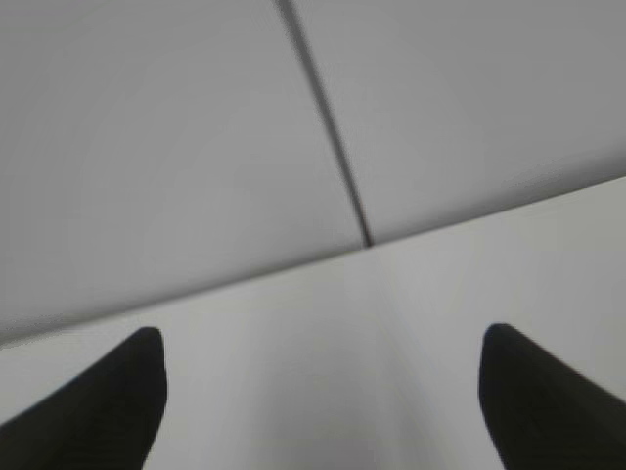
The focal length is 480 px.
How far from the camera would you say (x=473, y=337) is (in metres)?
0.35

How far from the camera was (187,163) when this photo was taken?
36.1 centimetres

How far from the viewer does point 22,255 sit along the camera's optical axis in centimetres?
41.0

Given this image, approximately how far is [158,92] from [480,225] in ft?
0.90

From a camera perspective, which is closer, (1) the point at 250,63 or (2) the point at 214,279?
(1) the point at 250,63

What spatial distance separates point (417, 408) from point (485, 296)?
0.329ft

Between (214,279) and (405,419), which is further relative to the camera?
(214,279)

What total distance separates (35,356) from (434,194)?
15.37 inches

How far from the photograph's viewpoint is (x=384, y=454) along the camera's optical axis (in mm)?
312

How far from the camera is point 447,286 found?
37.9 cm

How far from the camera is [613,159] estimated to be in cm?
41.6

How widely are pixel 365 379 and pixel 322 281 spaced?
3.76 inches

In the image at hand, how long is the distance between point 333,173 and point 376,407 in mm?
177

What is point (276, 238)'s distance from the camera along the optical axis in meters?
0.43

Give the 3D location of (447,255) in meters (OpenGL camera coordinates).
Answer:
(0.111, -0.030, -0.398)

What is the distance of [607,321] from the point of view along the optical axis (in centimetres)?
33.0

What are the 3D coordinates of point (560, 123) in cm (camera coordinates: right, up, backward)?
(19.8, 7.6, -38.7)

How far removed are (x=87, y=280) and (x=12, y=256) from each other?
63 millimetres

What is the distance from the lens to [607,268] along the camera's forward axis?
13.94 inches

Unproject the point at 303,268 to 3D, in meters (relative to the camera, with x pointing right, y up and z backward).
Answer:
(-0.008, -0.044, -0.428)
